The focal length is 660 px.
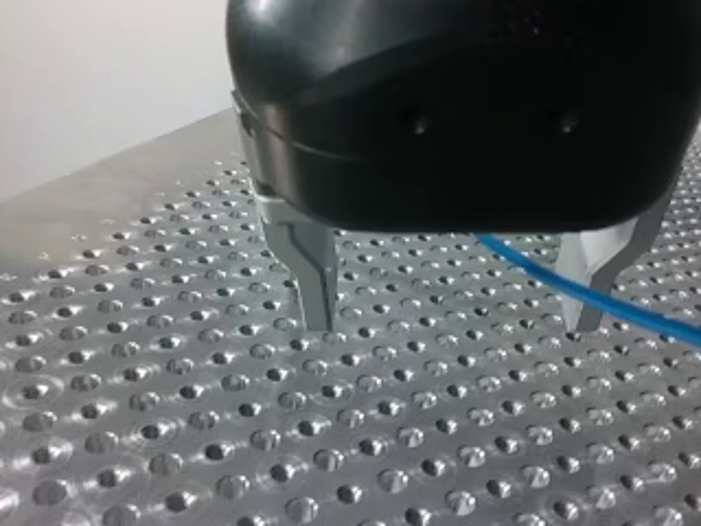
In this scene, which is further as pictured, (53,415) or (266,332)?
(266,332)

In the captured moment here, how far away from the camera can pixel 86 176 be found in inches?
14.01

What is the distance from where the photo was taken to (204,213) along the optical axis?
334 millimetres

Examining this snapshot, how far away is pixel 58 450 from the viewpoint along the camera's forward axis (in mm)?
188

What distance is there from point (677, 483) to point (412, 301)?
4.91 inches

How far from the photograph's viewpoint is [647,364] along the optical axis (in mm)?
263

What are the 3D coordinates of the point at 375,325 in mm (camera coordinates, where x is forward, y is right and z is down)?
(264, 10, 25)

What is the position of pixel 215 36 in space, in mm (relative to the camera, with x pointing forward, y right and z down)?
(1280, -249, -421)

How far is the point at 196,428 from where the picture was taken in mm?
202

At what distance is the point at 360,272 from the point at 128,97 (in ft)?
4.045

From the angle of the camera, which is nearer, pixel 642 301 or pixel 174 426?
pixel 174 426

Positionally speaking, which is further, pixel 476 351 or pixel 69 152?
pixel 69 152

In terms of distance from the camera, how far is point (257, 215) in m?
0.341

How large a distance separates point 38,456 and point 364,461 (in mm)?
89

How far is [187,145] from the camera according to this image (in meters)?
0.419

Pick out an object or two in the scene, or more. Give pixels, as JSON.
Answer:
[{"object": "blue cable", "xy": [697, 334]}]

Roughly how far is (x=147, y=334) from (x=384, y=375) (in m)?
0.085

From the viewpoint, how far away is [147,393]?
21.3 cm
